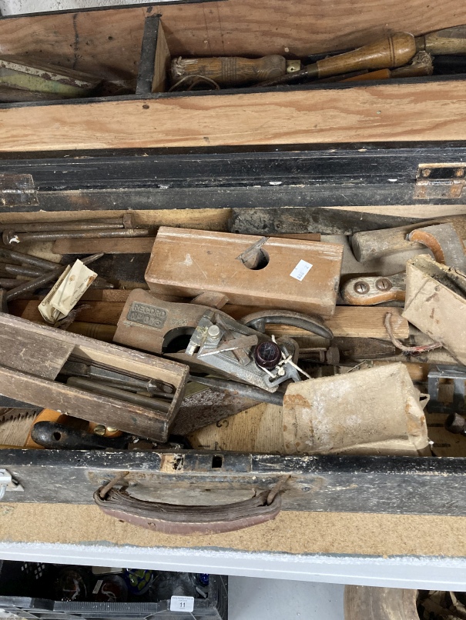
Q1. dist the chisel handle @ (358, 60) to the metal rod @ (119, 394) in mm?
A1. 478

Q2. Judging by the image, how wide do you think the metal rod @ (119, 394) is in mm?
A2. 9

Q3. What distance is the wooden plank @ (336, 322) from the camera at in mm?
A3. 806

Q4. What is the real-world size of the chisel handle @ (358, 60) at its longest in mm?
A4. 189

Q5. From the image, estimate how long the wooden plank @ (336, 322) really is. Report lengths in mm.
A5. 448

